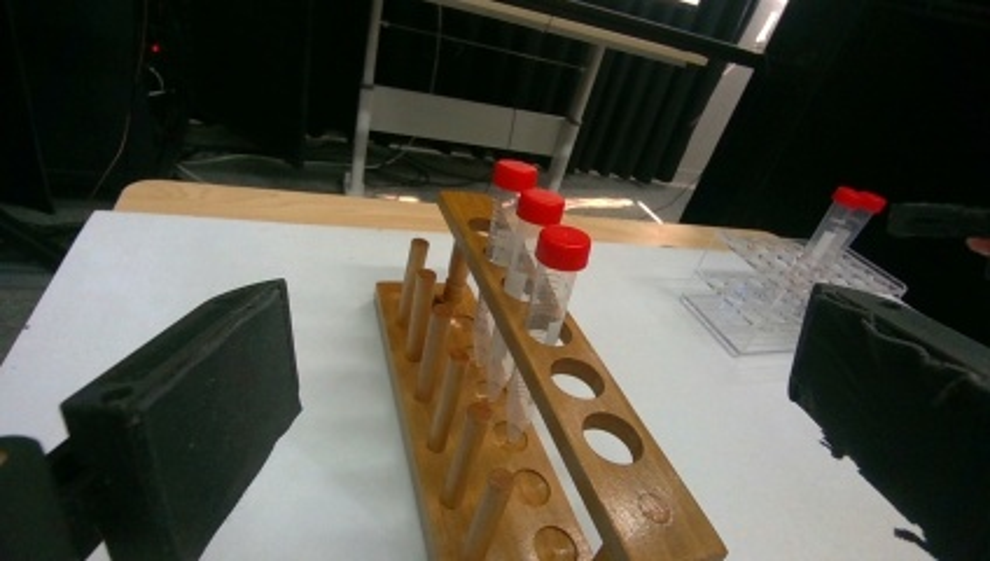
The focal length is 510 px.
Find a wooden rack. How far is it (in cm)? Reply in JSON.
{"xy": [496, 515], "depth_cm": 17.6}
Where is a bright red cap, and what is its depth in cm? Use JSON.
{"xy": [514, 176], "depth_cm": 24.8}
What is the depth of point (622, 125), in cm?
246.8
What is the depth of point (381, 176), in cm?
196.9
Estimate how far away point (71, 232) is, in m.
1.199
